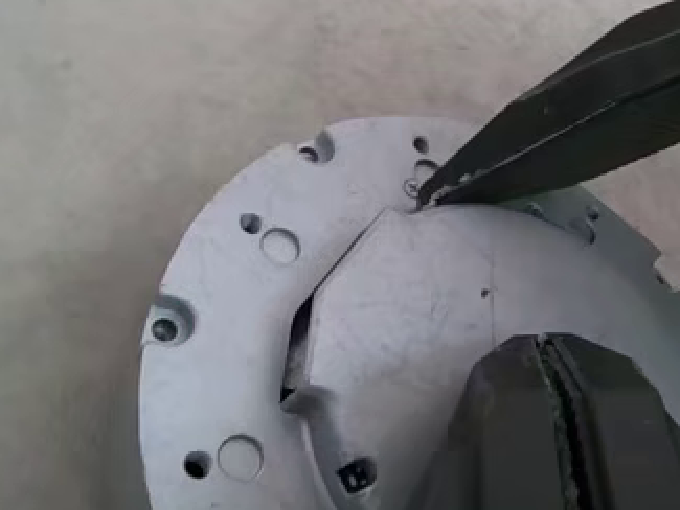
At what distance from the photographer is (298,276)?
0.109 m

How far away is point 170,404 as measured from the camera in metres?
0.094

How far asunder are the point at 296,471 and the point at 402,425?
0.014m

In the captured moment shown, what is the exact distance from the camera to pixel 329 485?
0.311ft

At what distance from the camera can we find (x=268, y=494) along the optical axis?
9.2 centimetres

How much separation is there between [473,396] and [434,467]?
1.3 cm

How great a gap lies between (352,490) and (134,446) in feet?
0.080

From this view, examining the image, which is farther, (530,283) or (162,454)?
(530,283)

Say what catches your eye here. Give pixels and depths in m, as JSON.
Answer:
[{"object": "motor housing", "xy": [229, 389], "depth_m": 0.097}]

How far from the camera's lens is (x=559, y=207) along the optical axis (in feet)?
0.420

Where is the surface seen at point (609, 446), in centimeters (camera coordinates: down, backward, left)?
(1.6, -6.7, -2.3)

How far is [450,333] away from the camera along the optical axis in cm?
11.2

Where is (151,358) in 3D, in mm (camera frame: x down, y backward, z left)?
(12, -97, 21)

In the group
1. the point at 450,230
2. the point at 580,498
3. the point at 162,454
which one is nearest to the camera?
the point at 580,498

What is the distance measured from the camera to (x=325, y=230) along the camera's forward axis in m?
0.115

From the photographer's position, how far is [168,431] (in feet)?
0.302

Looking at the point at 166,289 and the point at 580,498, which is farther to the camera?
the point at 166,289

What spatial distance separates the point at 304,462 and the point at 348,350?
0.015 meters
